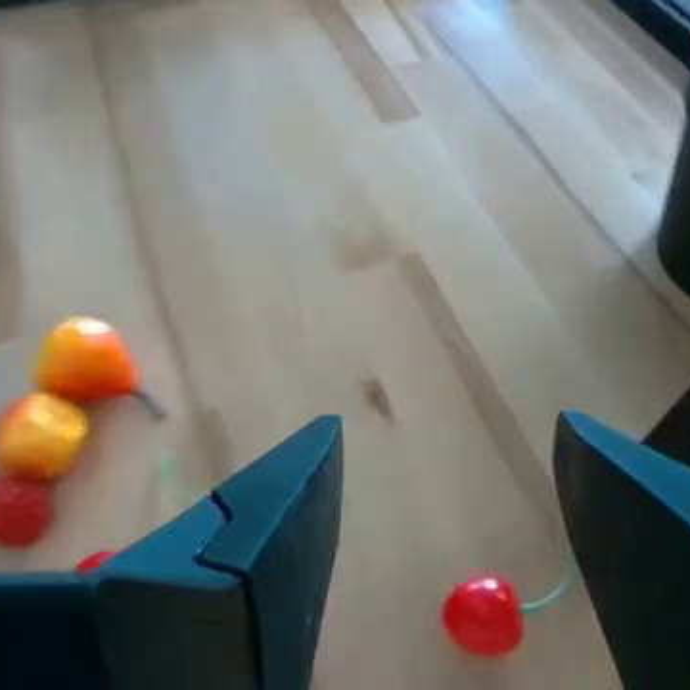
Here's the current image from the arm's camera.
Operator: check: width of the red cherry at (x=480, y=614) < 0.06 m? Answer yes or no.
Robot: yes
